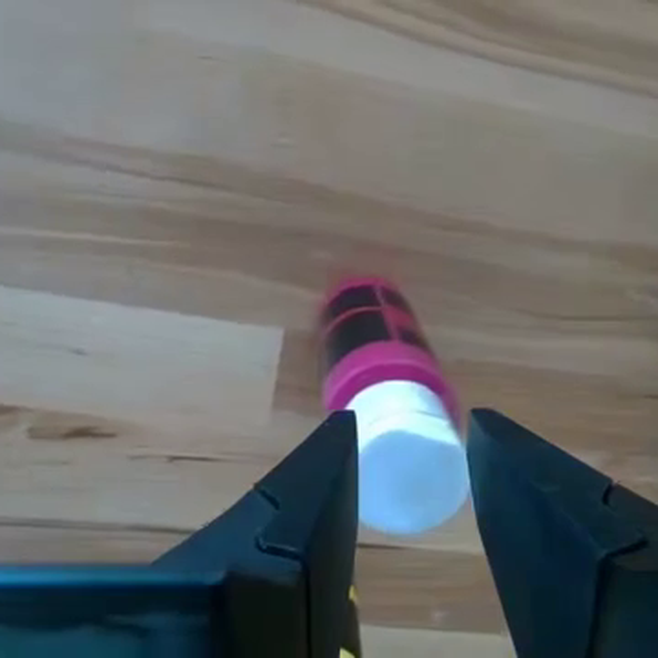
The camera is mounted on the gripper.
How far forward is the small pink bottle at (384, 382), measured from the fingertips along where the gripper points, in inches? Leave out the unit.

1.1

